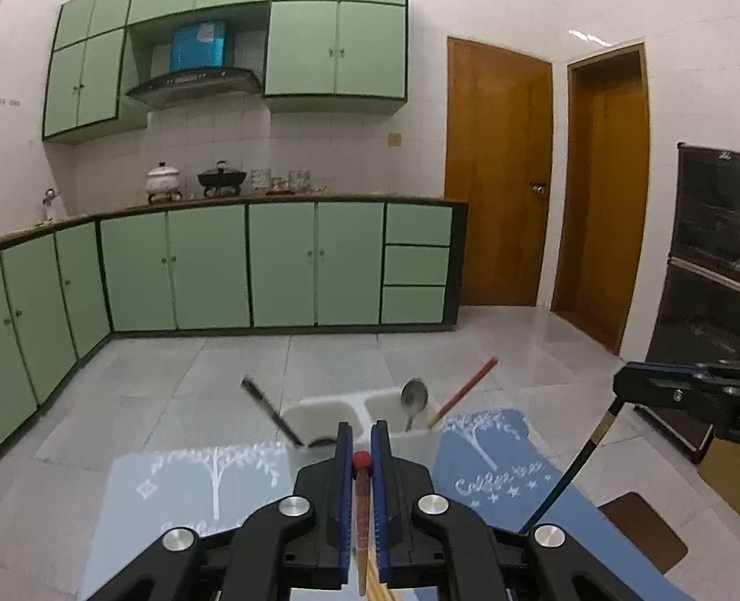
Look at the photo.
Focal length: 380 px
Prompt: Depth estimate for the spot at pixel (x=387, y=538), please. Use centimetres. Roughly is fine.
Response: 7 centimetres

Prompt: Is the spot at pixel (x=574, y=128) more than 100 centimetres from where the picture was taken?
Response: Yes

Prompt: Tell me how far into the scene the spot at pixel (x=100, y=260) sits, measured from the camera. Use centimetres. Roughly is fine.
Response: 180 centimetres

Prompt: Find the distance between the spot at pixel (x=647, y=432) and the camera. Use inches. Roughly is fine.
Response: 49 inches

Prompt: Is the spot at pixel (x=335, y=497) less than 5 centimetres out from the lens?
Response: No

